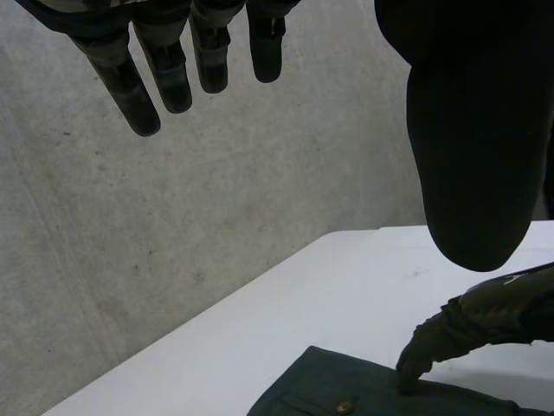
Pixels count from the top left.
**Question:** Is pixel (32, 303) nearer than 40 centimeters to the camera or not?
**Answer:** No.

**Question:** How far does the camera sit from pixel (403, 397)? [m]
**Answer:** 0.316 meters.

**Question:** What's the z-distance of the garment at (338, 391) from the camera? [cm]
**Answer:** 35.9 centimeters.

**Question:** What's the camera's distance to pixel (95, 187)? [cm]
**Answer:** 62.4 centimeters.

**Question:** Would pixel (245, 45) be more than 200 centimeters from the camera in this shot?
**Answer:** No.

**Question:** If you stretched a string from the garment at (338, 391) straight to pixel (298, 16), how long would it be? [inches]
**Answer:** 40.0 inches.

